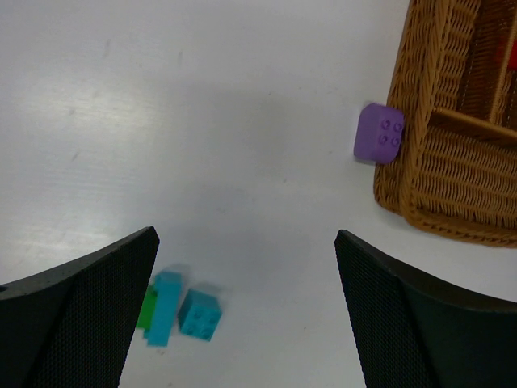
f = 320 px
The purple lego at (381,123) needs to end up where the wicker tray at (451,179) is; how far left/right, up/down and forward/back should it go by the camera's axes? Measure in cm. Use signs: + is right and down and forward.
12.0, 5.5, 7.6
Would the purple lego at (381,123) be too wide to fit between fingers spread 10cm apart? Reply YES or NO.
NO
